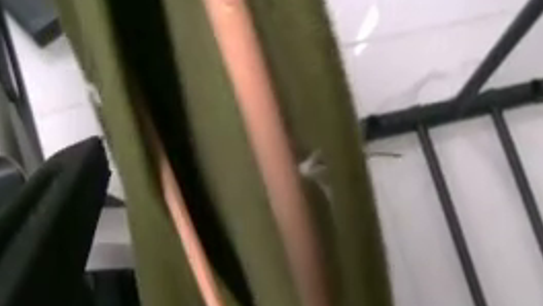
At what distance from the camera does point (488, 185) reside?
1.14 meters

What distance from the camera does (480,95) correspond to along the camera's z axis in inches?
46.10

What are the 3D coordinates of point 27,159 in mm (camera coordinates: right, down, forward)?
(-134, 3, 373)

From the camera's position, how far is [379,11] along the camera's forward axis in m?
1.24

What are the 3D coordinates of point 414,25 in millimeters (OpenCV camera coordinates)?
(267, -238, 1236)

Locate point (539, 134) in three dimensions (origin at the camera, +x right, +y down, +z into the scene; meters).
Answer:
(0.487, -0.034, 1.181)

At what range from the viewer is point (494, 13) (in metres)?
1.25

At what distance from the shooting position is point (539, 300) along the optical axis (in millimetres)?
1085

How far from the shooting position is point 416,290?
108.0 cm

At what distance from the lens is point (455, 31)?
48.71 inches

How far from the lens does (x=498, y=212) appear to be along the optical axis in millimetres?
1129

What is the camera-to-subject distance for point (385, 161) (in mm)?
1150
